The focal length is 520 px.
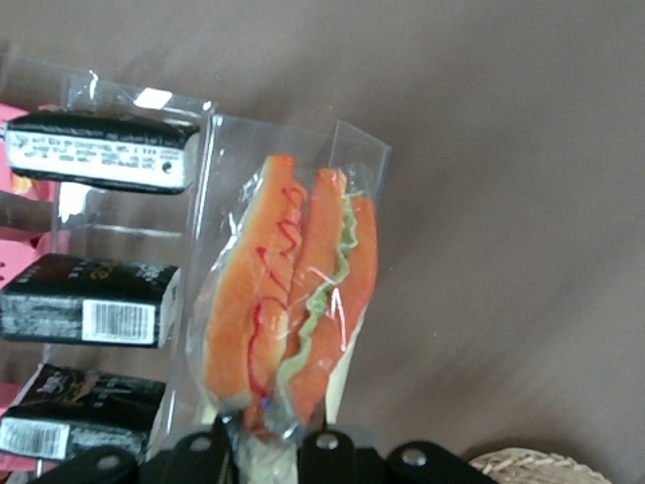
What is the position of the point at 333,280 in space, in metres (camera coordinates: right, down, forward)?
(0.003, 0.011, 0.154)

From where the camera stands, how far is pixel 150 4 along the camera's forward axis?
0.327 metres

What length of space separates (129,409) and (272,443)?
0.559ft

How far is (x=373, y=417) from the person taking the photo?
0.432 m

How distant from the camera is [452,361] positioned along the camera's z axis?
0.422 m

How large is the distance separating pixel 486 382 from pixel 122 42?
376mm

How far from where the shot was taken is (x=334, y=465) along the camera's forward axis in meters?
0.102

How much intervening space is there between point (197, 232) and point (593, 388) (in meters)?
0.349

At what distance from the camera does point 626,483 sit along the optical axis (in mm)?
473

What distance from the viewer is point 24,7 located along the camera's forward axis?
322 mm

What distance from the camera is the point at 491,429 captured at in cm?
44.4

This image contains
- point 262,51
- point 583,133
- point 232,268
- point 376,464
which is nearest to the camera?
point 376,464

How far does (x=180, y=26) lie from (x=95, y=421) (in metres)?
0.245

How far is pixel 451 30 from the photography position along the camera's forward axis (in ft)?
1.134

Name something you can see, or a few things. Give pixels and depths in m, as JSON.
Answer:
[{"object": "sandwich", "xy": [288, 300], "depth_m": 0.145}]

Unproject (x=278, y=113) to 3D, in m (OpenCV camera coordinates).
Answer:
(-0.031, -0.089, 0.354)

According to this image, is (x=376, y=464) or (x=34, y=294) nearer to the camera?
(x=376, y=464)

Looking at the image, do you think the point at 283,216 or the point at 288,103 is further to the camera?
the point at 288,103
